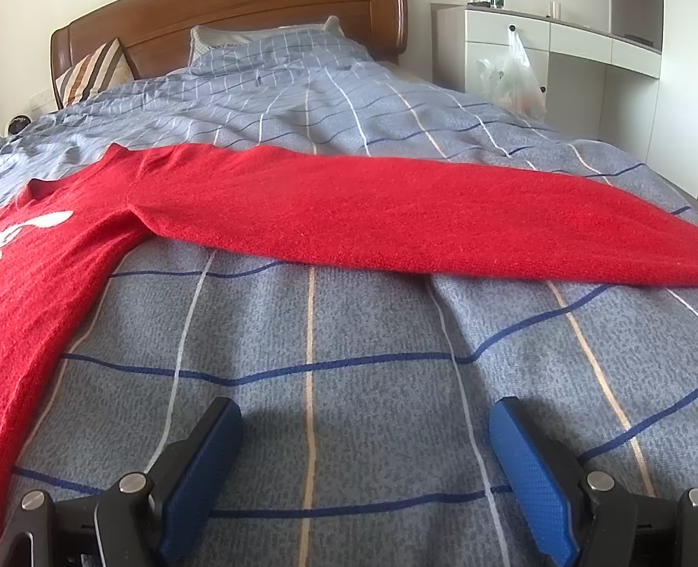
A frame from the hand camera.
Find which of the plastic bag @ (512, 77) and the surface at (142, 174) lies farther from the camera. Answer in a sentence.
Answer: Between the plastic bag @ (512, 77) and the surface at (142, 174), the greater distance from the camera belongs to the plastic bag @ (512, 77).
Need to know the nearer one: the surface at (368, 516) or the white cabinet @ (553, 45). Answer in a sentence.
Answer: In the comparison between the surface at (368, 516) and the white cabinet @ (553, 45), the closer to the camera is the surface at (368, 516).
So how far away from us is the surface at (652, 119) in this picture? Answer in a sentence.
Answer: The z-distance from the camera to the surface at (652, 119) is 144.9 cm.
Estimate depth: the surface at (251, 449). Answer in a sentence.
Answer: Measured from the camera, the surface at (251, 449) is 9.0 cm away.
Is the distance from the camera to the surface at (150, 57) smaller than the distance from the camera to the surface at (123, 126)? (yes/no)
Answer: no
